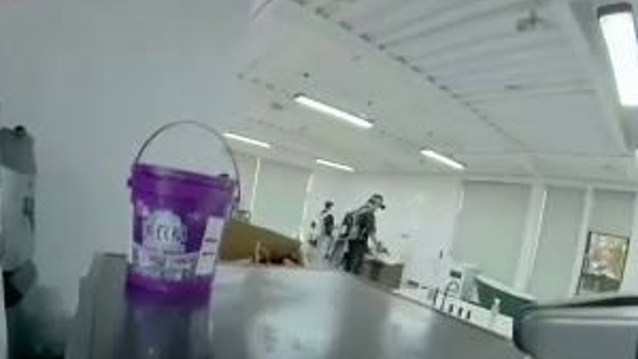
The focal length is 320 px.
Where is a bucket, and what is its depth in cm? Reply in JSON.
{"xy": [183, 209], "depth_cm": 41.0}
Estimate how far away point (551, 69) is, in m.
2.155
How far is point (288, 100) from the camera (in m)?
4.377
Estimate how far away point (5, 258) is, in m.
0.728
